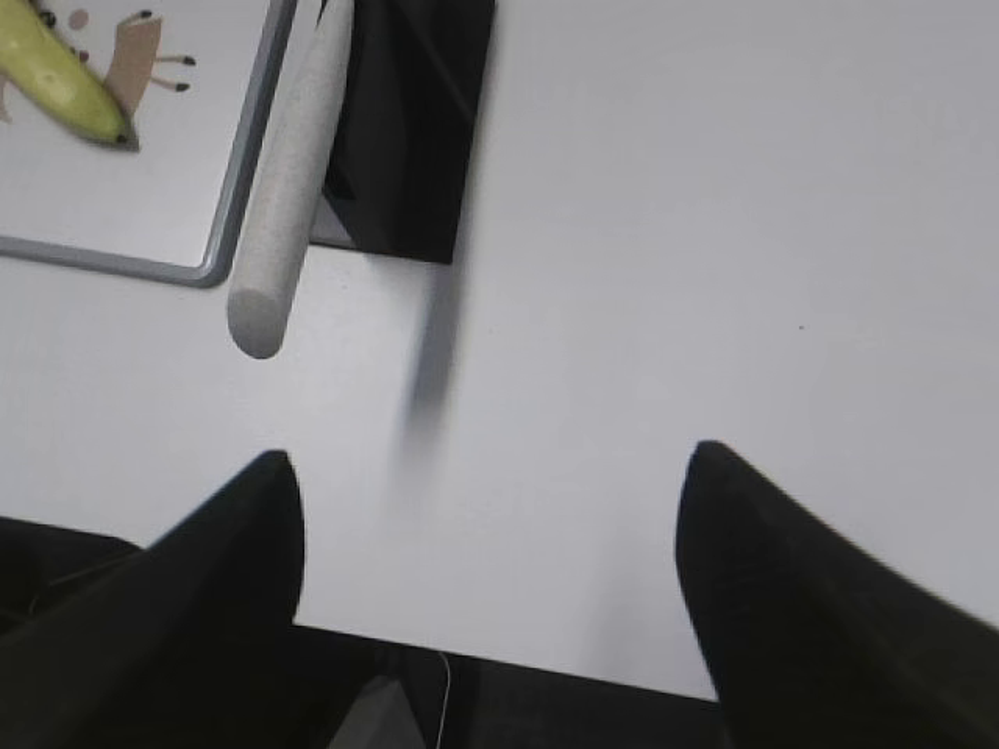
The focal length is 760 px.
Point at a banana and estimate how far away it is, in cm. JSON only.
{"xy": [39, 63], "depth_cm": 37.8}
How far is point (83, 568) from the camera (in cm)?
36.4
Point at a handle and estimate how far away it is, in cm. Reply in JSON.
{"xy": [289, 183], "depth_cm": 24.6}
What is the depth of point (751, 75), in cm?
41.1
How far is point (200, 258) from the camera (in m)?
0.389
